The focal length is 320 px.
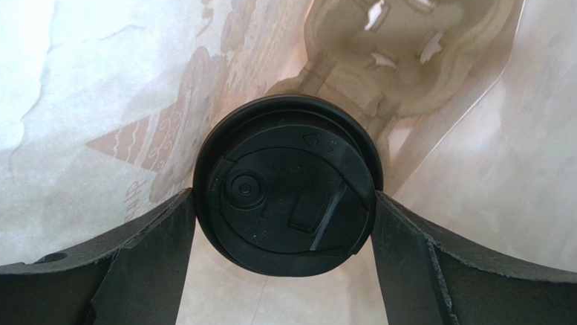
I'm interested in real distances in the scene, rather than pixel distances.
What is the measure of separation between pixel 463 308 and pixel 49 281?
8.3 centimetres

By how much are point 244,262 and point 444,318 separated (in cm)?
7.9

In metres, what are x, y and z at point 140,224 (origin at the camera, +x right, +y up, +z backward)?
(-0.046, -0.019, -0.099)

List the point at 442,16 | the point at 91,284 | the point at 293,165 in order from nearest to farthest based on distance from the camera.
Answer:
1. the point at 91,284
2. the point at 293,165
3. the point at 442,16

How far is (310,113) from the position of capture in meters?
0.132

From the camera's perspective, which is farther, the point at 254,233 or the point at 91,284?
the point at 254,233

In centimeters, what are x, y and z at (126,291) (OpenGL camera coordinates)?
(-4.2, -3.3, -8.2)

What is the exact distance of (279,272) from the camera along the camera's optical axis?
0.135 meters

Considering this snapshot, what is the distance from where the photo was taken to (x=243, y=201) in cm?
12.8

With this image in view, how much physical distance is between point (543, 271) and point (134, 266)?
9.6 cm

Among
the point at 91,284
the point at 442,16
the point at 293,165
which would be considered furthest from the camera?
the point at 442,16

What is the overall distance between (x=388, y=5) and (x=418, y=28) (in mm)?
21

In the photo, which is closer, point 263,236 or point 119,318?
point 119,318

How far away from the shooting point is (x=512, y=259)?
0.260 ft

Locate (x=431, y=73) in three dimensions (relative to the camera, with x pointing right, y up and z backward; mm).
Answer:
(83, 52, -185)

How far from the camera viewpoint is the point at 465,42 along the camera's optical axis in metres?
0.174

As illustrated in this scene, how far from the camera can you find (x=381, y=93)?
0.190 meters

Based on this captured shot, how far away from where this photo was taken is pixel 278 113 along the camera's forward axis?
0.131 meters

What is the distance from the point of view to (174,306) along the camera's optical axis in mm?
118

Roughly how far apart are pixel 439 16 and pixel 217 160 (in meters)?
0.143

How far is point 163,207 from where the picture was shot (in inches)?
4.61

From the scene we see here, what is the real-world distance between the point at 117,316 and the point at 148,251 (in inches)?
0.79
